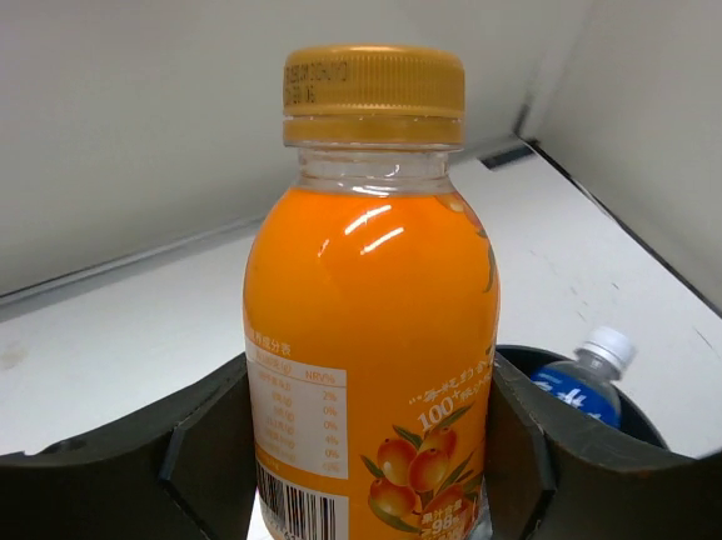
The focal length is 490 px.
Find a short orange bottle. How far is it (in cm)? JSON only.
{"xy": [371, 280], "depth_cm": 9.0}
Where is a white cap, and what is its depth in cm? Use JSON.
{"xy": [605, 343], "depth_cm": 31.1}
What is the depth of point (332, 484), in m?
0.102
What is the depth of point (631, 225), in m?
0.862
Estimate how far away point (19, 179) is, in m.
0.510
